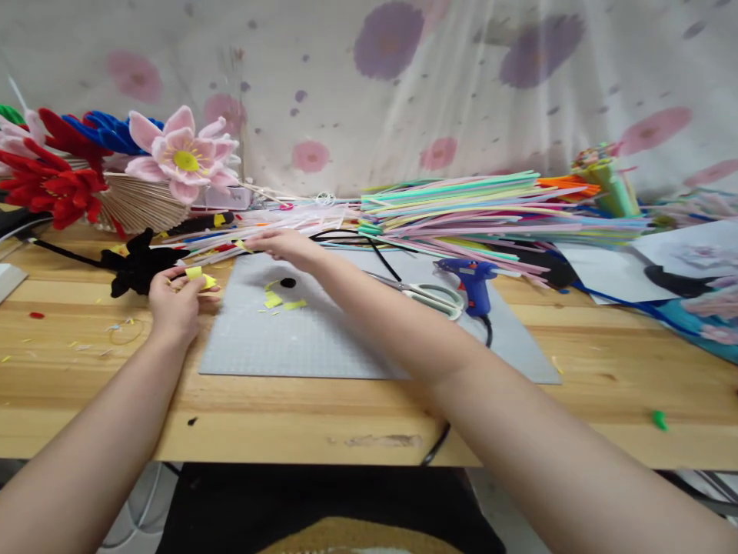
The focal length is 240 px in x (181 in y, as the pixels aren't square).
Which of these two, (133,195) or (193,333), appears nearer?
(193,333)

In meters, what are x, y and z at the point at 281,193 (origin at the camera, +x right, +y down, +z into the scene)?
(-0.203, -0.263, 0.541)

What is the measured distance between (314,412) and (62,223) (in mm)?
452

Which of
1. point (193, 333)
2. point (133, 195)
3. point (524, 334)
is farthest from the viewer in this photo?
point (524, 334)

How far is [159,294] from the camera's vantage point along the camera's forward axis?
0.754ft

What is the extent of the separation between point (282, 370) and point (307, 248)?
19.9 centimetres

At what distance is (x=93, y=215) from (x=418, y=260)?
527mm

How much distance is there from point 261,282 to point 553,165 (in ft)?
2.22

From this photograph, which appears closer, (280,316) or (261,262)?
(280,316)

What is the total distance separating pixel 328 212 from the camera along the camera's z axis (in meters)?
0.53

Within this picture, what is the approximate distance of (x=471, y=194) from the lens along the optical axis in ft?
1.69

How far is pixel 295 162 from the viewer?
487mm

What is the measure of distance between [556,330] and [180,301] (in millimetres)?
544

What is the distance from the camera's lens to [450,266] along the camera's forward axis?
0.45 meters

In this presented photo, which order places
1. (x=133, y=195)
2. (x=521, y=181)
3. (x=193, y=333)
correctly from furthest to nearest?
(x=521, y=181) > (x=133, y=195) > (x=193, y=333)

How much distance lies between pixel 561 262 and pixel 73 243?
925 millimetres

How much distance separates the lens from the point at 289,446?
0.757ft

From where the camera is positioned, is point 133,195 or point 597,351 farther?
point 597,351

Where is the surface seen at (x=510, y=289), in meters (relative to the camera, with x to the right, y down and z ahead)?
(0.235, 0.028, 0.514)

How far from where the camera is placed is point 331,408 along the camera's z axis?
10.58 inches

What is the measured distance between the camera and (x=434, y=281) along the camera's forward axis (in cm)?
46.8

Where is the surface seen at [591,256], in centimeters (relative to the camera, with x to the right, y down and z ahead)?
(40.5, -5.1, 60.2)

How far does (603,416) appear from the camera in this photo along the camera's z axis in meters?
0.36
